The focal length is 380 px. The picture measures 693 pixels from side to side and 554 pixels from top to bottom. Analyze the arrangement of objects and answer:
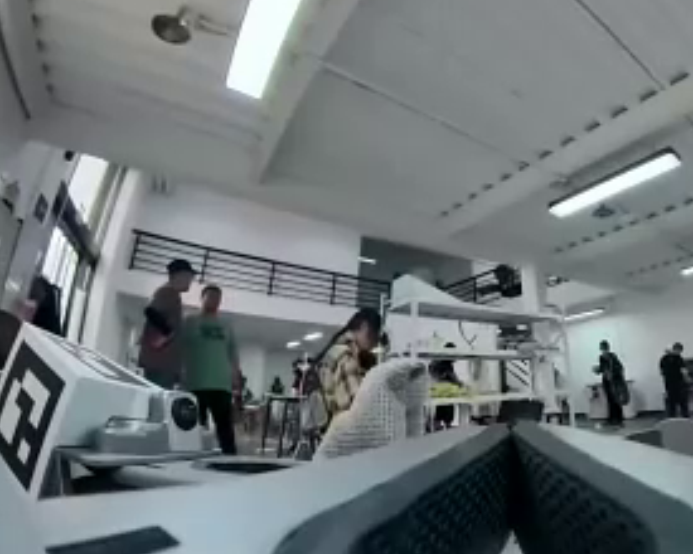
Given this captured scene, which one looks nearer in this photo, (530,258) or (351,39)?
(351,39)

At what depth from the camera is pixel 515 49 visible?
1.836 m

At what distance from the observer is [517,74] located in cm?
201.2

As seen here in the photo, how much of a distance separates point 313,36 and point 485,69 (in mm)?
1038

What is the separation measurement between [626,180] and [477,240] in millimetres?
2240

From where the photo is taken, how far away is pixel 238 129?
3.129m

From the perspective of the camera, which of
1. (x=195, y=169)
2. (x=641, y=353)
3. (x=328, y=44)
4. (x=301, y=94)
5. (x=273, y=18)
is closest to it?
(x=273, y=18)

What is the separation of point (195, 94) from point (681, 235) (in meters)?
5.568

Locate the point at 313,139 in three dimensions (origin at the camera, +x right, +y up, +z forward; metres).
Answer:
(-0.306, 1.089, 3.117)

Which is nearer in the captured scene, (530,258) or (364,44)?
(364,44)

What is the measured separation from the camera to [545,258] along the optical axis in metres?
4.467

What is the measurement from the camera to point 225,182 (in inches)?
137.81

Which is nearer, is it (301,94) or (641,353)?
(301,94)

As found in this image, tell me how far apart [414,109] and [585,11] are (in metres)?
1.341

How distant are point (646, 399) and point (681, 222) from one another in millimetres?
2486

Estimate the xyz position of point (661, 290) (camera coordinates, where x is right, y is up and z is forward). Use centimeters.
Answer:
(415.2, -29.1, 394.5)

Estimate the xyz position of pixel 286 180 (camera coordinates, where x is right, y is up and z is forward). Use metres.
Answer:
(-0.583, 0.877, 3.664)

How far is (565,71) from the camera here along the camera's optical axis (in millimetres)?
1879

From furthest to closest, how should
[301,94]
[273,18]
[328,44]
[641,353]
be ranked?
[641,353]
[301,94]
[328,44]
[273,18]

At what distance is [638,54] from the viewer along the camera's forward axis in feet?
5.125

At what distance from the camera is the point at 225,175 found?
11.467 feet

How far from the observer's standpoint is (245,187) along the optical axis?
3583 millimetres

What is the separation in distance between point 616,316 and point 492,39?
168.59 inches
